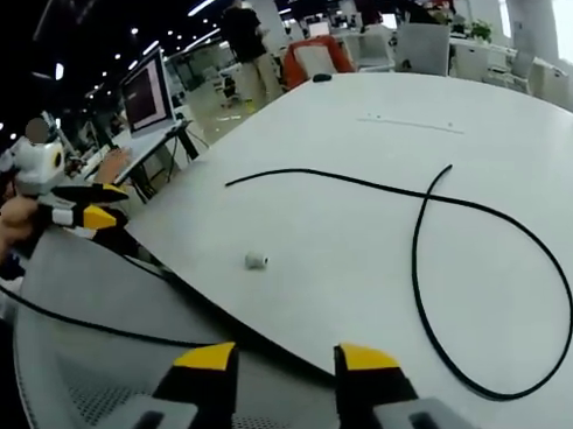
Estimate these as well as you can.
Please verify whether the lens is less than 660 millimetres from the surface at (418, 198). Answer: Yes.
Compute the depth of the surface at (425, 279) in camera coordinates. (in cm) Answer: 25.7 centimetres.
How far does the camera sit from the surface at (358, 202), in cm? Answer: 38.9 centimetres.
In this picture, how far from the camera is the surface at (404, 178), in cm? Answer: 39.7 centimetres.
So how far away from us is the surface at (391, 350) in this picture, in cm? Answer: 21.2 centimetres.
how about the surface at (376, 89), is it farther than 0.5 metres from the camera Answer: Yes.
